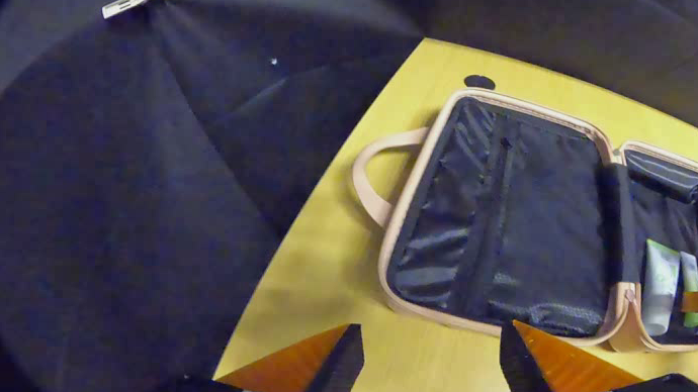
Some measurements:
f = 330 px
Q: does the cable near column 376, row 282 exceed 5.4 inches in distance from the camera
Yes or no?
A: I don't see a cable.
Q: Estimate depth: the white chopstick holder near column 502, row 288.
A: I don't see any white chopstick holder in this image.
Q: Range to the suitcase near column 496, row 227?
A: Depth: 11.5 inches.
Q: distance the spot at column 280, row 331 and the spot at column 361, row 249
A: It comes to 5.2 inches.
